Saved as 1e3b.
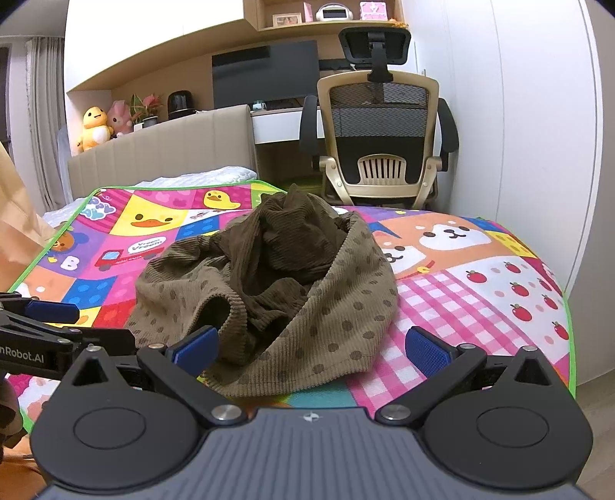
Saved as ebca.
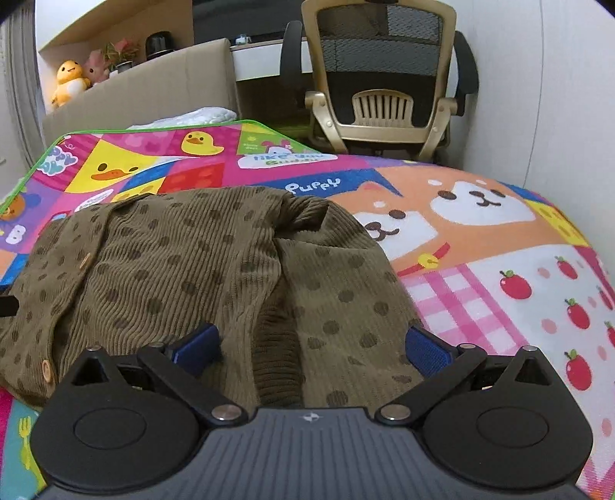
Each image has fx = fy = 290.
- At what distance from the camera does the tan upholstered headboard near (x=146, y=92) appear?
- 101.9 cm
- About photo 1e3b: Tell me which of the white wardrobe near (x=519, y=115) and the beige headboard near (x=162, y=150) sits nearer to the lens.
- the white wardrobe
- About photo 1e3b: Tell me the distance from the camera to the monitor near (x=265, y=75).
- 148.5 cm
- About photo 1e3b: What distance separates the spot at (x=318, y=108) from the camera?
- 100.3 cm
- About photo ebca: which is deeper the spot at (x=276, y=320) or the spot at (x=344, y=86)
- the spot at (x=344, y=86)
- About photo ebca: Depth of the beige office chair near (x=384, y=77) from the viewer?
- 73.6 cm
